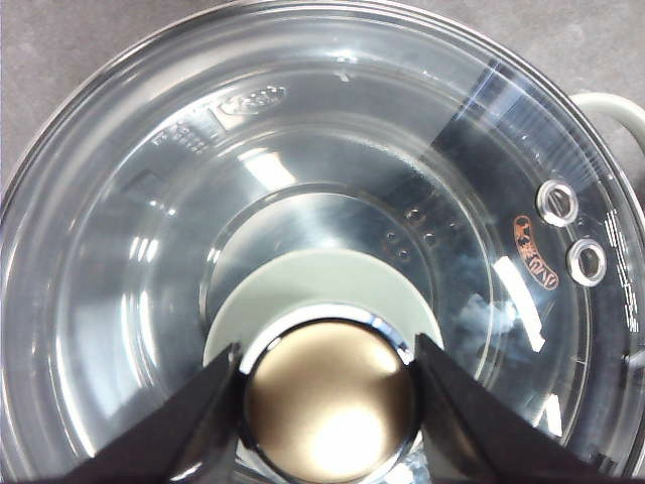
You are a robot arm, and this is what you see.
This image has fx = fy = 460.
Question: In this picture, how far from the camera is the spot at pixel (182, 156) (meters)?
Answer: about 0.191 m

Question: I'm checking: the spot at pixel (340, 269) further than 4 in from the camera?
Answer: yep

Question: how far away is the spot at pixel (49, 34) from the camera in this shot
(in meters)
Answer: about 0.290 m

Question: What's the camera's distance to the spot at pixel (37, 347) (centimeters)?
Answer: about 16.7 cm

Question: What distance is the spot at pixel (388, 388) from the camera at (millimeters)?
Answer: about 106 mm

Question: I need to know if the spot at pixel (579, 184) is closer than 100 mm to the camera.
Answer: nope

